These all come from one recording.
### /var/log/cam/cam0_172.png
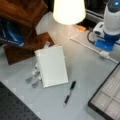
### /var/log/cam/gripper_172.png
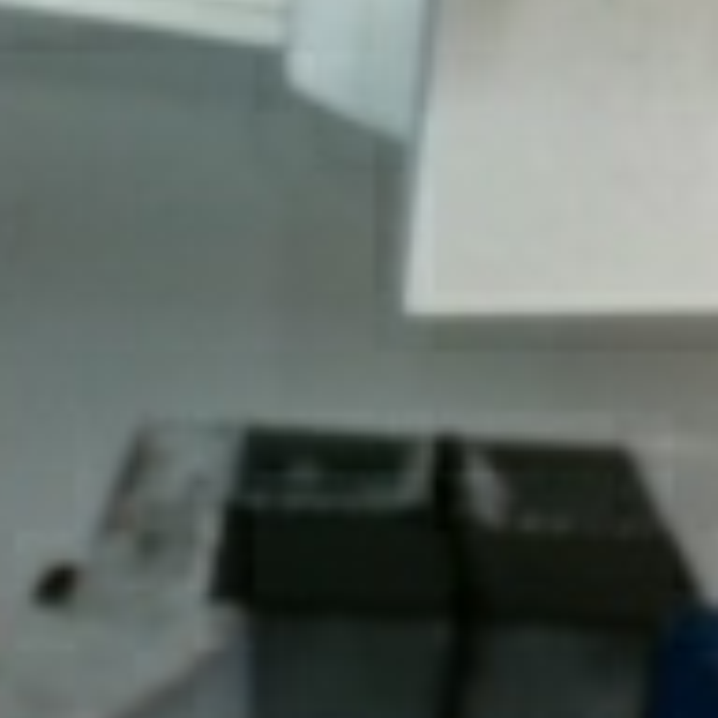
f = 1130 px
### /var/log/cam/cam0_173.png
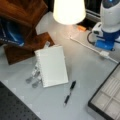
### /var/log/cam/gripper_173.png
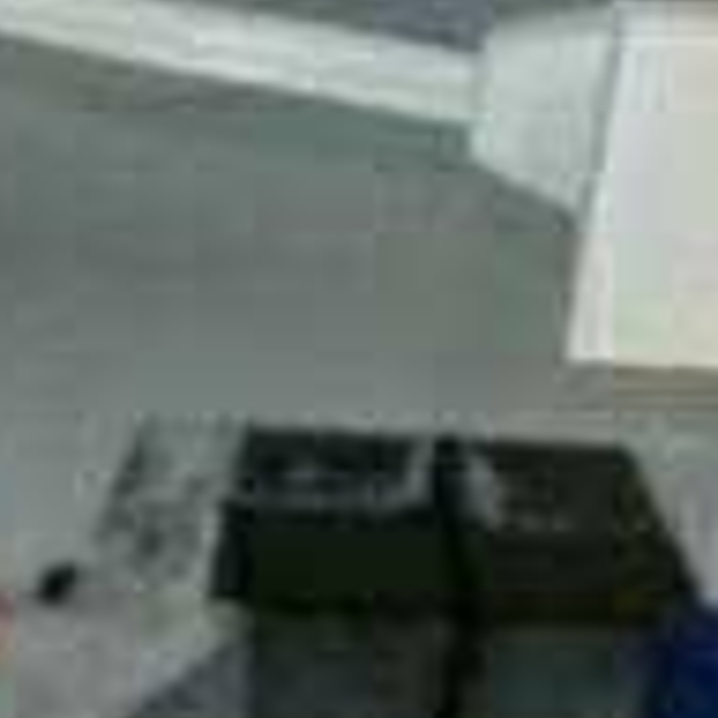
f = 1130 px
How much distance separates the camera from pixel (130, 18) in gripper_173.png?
Roughly 10.8 centimeters.
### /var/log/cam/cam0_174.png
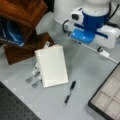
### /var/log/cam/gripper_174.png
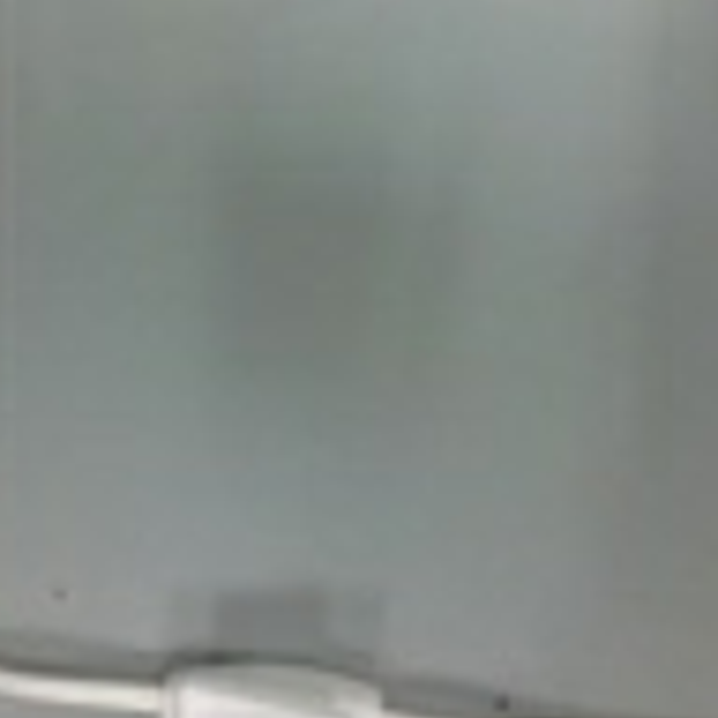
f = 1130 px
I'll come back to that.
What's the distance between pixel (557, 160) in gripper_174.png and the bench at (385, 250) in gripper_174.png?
Around 4.8 centimeters.
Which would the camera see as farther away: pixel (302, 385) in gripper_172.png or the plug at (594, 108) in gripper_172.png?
Probably pixel (302, 385) in gripper_172.png.
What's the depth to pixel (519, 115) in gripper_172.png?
It's 8.1 centimeters away.
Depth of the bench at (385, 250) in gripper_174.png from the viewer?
About 28.6 centimeters from the camera.
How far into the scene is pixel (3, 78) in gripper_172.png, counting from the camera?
Depth: 11.0 centimeters.
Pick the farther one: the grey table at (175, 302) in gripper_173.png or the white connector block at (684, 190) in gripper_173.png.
The grey table is further.
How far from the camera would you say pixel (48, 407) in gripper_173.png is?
Its depth is about 14.8 centimeters.
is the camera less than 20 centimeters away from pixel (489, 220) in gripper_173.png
Yes.
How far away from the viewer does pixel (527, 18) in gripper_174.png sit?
Estimated at 27.6 centimeters.
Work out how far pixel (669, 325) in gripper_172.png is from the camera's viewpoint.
I'd say 12.0 centimeters.
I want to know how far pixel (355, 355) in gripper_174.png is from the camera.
29.2 centimeters, roughly.
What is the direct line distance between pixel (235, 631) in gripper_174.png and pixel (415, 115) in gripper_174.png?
Looks like 14.6 centimeters.
